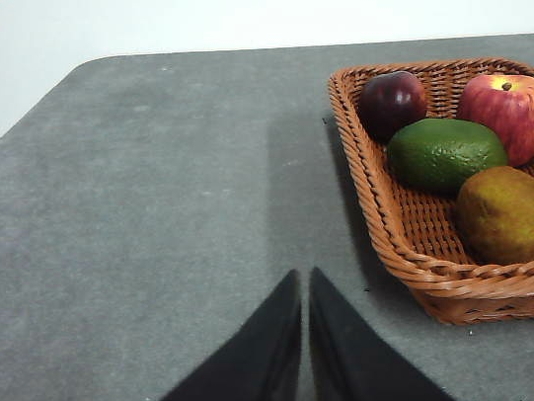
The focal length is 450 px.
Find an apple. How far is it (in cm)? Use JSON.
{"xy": [511, 105], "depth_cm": 33.2}
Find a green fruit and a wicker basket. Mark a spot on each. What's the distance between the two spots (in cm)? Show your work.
Green fruit: at (434, 153), depth ~ 31.3 cm
Wicker basket: at (486, 289), depth ~ 20.3 cm
Offset across the image ~ 6.7 cm
Depth offset = 31.3 - 20.3 = 11.0 cm
Total distance = sqrt(offset across the image**2 + depth offset**2) = sqrt(6.7**2 + 11.0**2) = 12.9 cm
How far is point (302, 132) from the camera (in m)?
0.455
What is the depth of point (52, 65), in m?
0.679
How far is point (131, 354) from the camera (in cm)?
24.3
